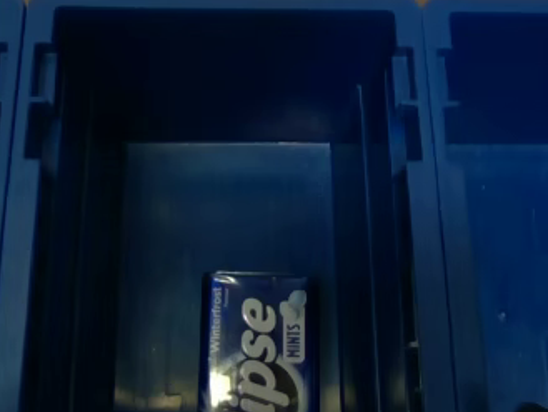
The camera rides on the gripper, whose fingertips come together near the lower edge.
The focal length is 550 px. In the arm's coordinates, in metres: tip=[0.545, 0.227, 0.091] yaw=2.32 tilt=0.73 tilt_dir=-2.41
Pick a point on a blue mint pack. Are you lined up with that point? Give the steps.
Blue mint pack: pixel (259, 397)
Spot straight below the gripper: (250, 388)
Error right in the picture ≈ 0.003 m
Error up in the picture ≈ -0.003 m
Picture right, in the arm's axes = (cos(yaw), sin(yaw)) = (cos(2.32), sin(2.32)) = (-0.681, 0.732)
Picture up, in the arm's axes = (-sin(yaw), cos(yaw)) = (-0.732, -0.681)
Move = error right × picture right + error up × picture up = 0.003 × (-0.681, 0.732) + (-0.003) × (-0.732, -0.681) = (0.000, 0.004) m
Goal = tip + move = (0.545, 0.227) + (0.000, 0.004) = (0.545, 0.231) m
Length of the move = √(0.000² + 0.004²) = 0.004 m
Lined up (within 0.02 m)? 0.004 < 0.02, so yes
